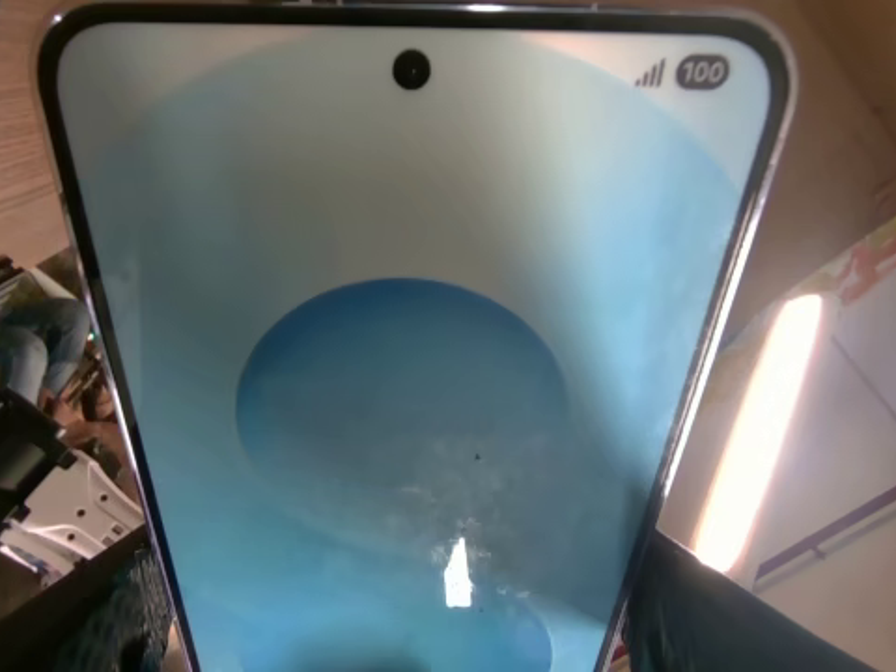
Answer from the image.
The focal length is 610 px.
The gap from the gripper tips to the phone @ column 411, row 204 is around 57 mm.
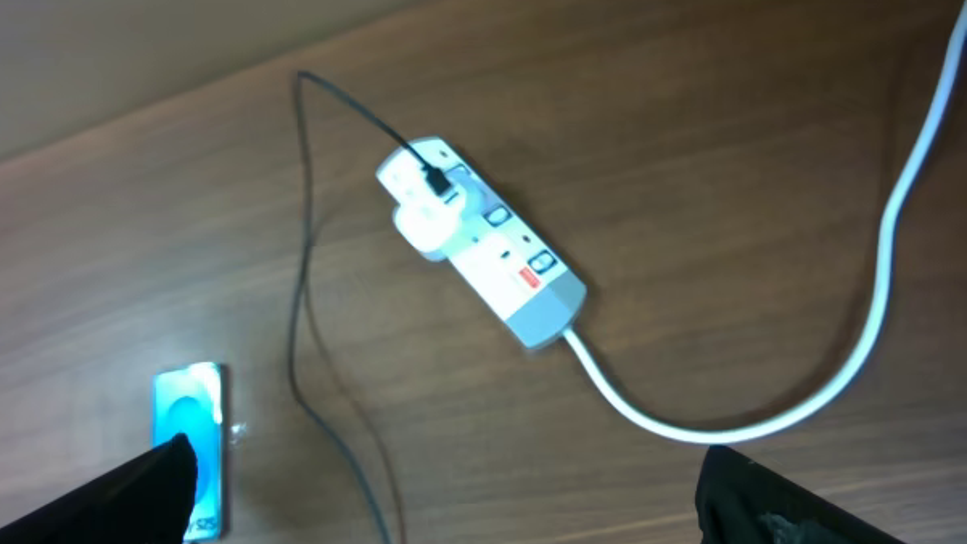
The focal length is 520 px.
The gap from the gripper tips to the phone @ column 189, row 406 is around 435 mm.
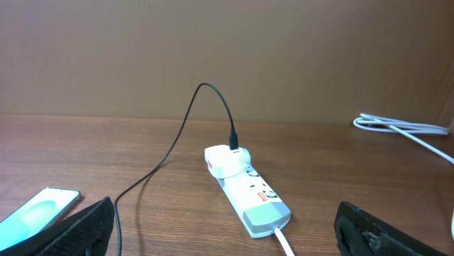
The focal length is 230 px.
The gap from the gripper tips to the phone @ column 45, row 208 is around 364 mm.
